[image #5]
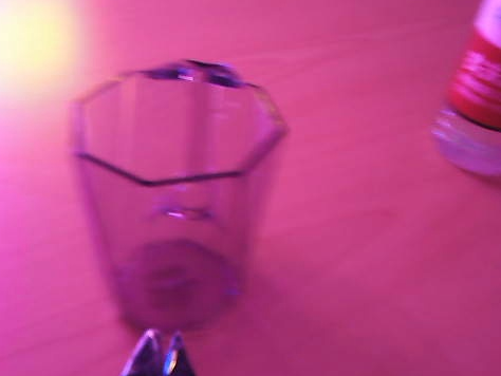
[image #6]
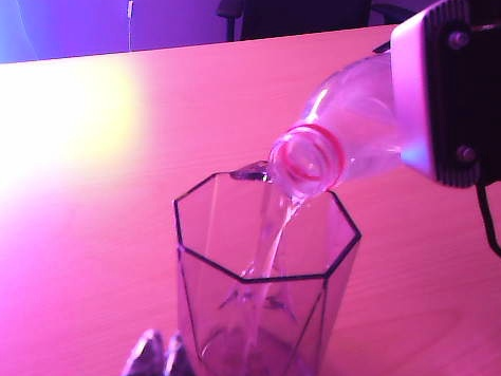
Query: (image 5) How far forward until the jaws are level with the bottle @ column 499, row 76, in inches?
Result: 8.3 inches
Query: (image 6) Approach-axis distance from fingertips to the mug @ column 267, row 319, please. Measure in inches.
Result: 2.8 inches
